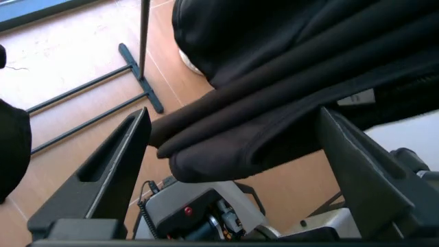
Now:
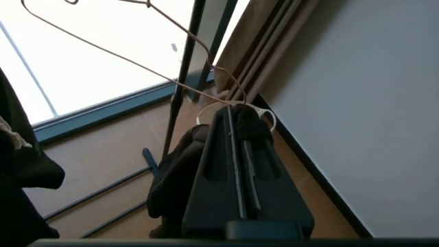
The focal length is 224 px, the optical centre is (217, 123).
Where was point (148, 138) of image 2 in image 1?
[124, 32]
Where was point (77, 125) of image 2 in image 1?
[29, 9]
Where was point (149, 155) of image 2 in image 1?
[126, 52]
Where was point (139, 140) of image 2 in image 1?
[114, 34]
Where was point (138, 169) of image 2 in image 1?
[116, 68]
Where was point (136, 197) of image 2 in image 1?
[118, 97]
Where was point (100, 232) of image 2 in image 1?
[81, 131]
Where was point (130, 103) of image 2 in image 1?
out of view
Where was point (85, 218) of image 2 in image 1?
[62, 118]
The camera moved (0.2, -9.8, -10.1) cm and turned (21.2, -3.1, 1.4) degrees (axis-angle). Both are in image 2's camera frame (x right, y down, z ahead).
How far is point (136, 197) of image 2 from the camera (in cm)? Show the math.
In image 1: (118, 97)
Lens distortion: small
Corrected for the turn = (118, 97) rotated by (-21.2, 3.1, -1.4) degrees = (130, 183)
Parallax in y = 183 - 197 = -14 px
Pixels from centre = 183 - 123 = 60 px
Depth = (focal length × move down - pixels from centre × move ahead) / parallax = (224 × (-9.8) - 60 × (-10.1)) / (-14) = (-2195.2 - (-606)) / (-14) = -1589.2 / (-14) = 113.5 cm
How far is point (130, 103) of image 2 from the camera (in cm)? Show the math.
In image 1: out of view, so can't triangulate
Depth ≈ 140.7 cm
